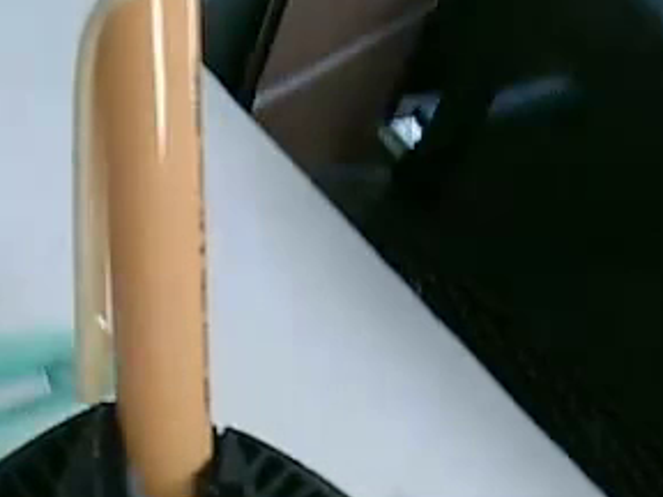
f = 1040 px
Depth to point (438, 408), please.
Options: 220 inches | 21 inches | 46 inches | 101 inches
21 inches

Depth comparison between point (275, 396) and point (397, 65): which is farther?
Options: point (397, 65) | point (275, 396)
point (397, 65)

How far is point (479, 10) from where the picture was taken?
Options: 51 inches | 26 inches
26 inches

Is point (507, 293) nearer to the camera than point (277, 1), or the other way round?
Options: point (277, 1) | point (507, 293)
point (507, 293)

